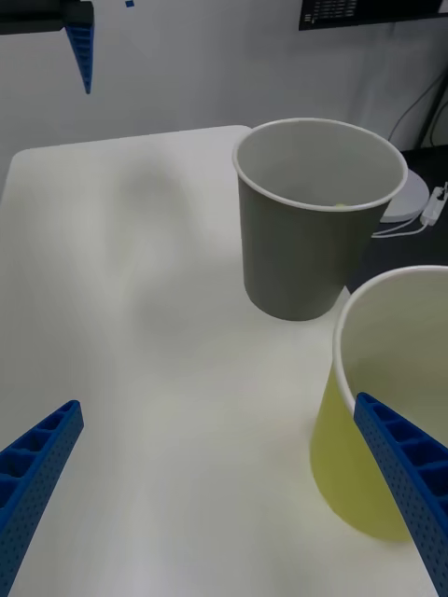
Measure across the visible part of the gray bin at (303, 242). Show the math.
Physical size ~ 27.5 cm
Opposite edges: (247, 292), (343, 123)
Size in pixels = sqrt((343 - 247)**2 + (292 - 123)**2) = 194 px
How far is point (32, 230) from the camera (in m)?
0.698
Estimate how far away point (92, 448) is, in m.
0.443
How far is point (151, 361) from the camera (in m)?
0.522
